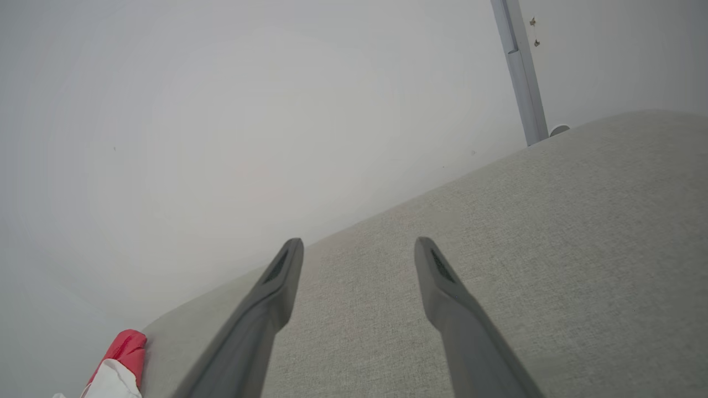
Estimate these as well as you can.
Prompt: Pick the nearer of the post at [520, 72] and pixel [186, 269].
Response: post at [520, 72]

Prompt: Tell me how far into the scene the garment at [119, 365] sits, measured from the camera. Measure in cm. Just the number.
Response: 41.2

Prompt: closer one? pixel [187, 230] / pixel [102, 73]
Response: pixel [102, 73]

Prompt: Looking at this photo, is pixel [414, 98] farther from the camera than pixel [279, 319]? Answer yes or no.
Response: yes

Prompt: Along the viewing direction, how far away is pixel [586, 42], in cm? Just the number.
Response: 46.0

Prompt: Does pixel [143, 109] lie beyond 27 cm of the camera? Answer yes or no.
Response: yes

